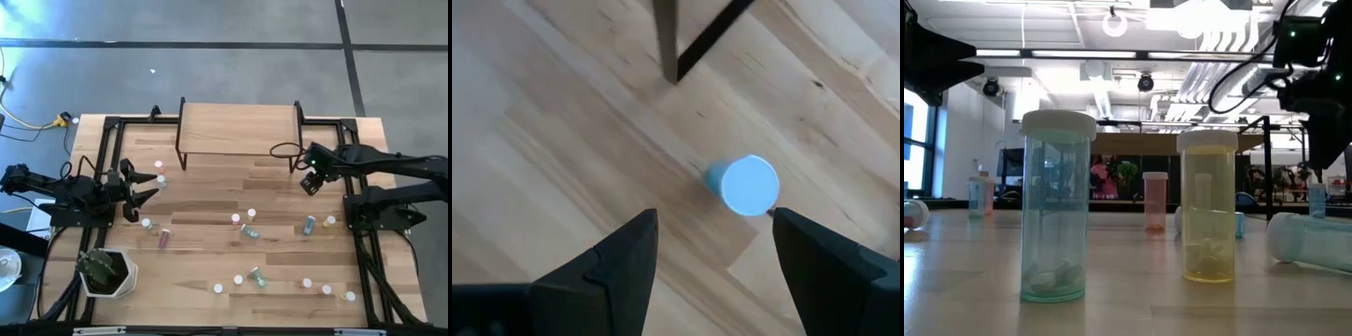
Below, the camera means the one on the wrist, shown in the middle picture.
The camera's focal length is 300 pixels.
[request] Using the camera on my hand, how far up or down is the upright blue bottle at pixel (743,184) from where I point?
[reply] The upright blue bottle at pixel (743,184) is 0.003 metres up.
[request] Project the fingertip-to-upright blue bottle at pixel (743,184) vector onto the approach axis: how long is it?
[reply] Around 0.025 metres to go.
[request] Operator question: is the upright blue bottle at pixel (743,184) to the gripper's left in this view? Write 1 for yes and 0 for no.
[reply] 0
